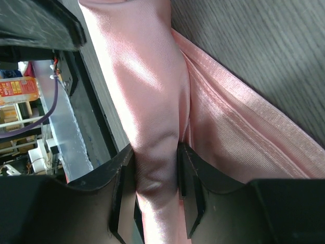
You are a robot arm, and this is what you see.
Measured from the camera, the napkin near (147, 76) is 111 millimeters away.
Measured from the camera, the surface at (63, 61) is 342 millimeters away.
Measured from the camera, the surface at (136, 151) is 122 millimeters away.
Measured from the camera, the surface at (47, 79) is 564 millimeters away.
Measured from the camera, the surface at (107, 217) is 66 millimeters away.
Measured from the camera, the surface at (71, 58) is 330 millimeters away.
